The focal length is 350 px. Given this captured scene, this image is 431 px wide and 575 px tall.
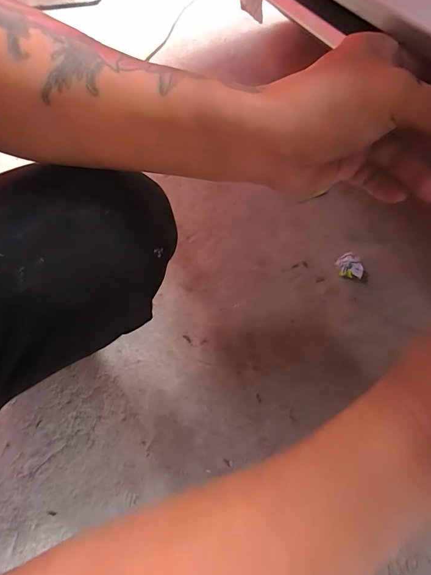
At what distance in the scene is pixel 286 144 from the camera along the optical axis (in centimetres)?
17.4

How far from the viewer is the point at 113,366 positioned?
582 millimetres

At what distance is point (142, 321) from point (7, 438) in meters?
0.38

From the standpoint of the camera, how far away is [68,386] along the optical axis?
570mm

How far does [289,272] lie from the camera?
66.6 centimetres

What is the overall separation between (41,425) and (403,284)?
2.141ft

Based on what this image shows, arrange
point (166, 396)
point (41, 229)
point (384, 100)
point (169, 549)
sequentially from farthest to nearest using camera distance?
point (166, 396) → point (41, 229) → point (384, 100) → point (169, 549)

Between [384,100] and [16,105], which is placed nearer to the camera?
[384,100]

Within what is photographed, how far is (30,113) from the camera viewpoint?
7.92 inches

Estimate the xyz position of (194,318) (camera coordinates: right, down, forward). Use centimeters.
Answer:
(-3.6, 5.4, 62.4)

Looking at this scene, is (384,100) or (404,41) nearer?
(384,100)

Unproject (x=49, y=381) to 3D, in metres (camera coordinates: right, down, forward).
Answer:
(-0.266, 0.149, 0.576)

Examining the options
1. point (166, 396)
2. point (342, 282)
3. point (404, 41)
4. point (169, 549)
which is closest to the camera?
point (169, 549)

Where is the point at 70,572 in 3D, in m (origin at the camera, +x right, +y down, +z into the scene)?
(-0.054, 0.107, 0.141)

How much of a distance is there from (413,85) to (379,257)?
1.872 feet

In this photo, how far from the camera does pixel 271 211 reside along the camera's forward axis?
2.426 feet

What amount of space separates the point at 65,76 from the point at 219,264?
49.9 cm

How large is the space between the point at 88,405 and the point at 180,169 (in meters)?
0.46

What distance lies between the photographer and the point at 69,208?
0.753 ft

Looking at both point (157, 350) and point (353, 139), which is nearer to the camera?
point (353, 139)

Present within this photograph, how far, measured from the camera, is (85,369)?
582 millimetres

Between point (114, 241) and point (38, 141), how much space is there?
0.256 feet

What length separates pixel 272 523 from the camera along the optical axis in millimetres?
143
